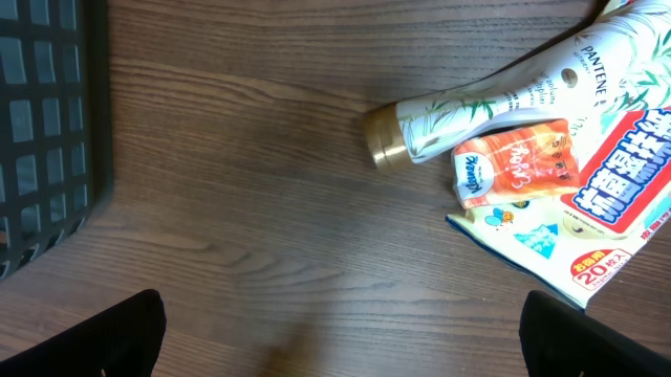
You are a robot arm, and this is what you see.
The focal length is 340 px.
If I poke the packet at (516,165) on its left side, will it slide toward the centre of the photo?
No
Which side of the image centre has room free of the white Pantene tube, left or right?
Left
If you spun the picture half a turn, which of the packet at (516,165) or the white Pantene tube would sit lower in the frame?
The white Pantene tube
